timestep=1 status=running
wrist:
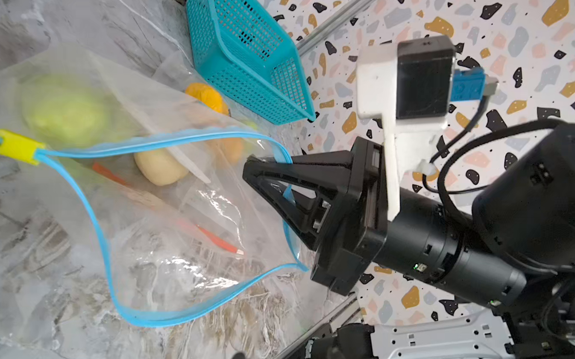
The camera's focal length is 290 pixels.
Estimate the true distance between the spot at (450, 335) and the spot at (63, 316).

approximately 50.4 cm

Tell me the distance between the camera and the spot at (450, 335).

approximately 42.4 cm

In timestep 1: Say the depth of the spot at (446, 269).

approximately 18.5 cm

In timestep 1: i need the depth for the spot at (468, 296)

approximately 18.9 cm

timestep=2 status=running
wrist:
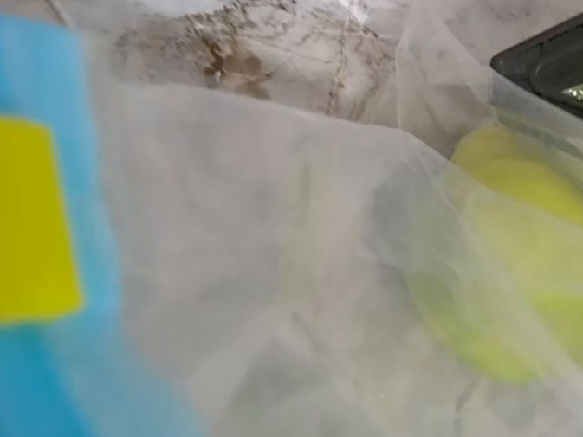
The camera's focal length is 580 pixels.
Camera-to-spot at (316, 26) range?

approximately 20.2 cm

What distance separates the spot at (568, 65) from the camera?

approximately 17.1 cm

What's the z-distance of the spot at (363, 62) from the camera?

approximately 20.8 cm

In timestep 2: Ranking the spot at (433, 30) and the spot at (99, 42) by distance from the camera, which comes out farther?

the spot at (433, 30)

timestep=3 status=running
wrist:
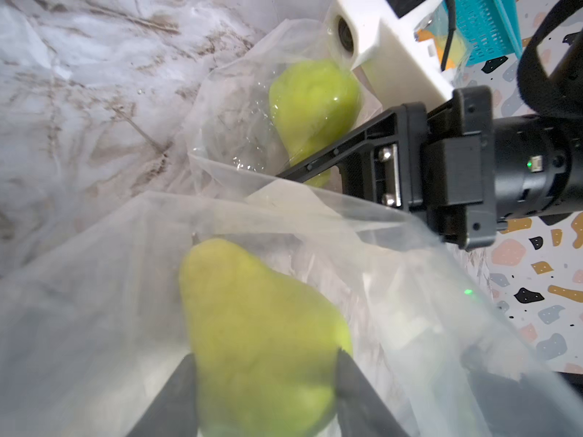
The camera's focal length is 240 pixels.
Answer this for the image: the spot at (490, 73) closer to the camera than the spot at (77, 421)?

nope

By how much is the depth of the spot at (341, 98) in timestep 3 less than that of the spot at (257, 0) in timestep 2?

3.1 cm

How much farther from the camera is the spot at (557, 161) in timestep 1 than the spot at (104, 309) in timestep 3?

2.3 cm

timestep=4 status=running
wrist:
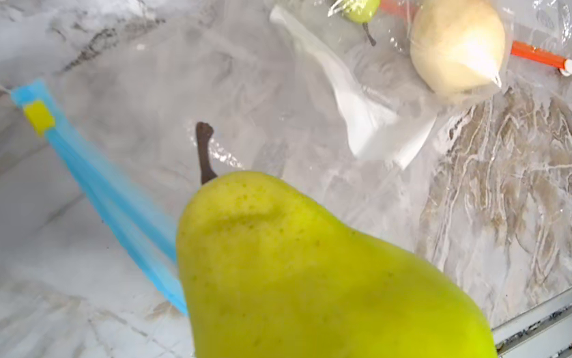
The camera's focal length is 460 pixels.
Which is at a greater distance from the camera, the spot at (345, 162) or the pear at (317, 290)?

the spot at (345, 162)

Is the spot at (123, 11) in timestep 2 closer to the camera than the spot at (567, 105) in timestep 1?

yep

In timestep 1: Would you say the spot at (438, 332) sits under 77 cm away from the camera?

yep

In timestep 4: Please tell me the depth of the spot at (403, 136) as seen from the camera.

approximately 37.4 cm

